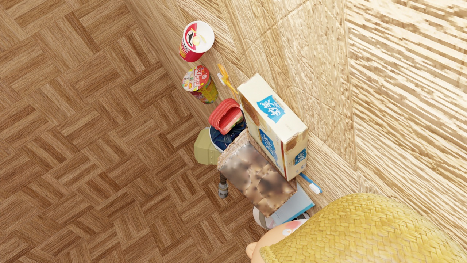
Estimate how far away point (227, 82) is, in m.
0.918
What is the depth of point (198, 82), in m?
1.086
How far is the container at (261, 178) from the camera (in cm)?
84.0
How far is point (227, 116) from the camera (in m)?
0.977
